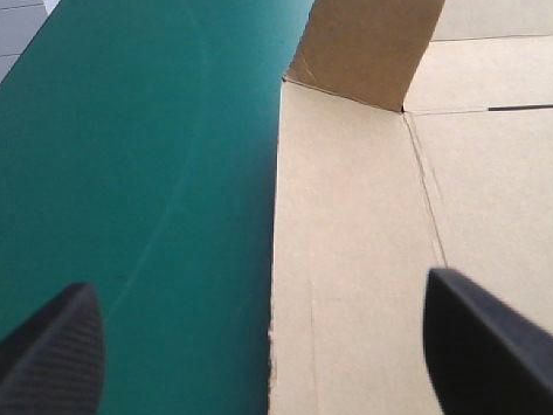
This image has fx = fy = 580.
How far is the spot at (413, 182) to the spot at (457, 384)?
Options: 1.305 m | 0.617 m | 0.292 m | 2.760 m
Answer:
0.292 m
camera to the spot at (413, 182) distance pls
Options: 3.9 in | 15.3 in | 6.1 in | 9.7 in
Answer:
15.3 in
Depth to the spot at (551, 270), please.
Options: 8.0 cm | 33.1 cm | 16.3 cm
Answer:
33.1 cm
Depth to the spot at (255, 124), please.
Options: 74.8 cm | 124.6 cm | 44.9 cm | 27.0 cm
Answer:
44.9 cm
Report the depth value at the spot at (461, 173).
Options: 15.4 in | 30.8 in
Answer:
15.4 in
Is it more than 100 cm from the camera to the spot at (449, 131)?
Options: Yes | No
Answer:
No
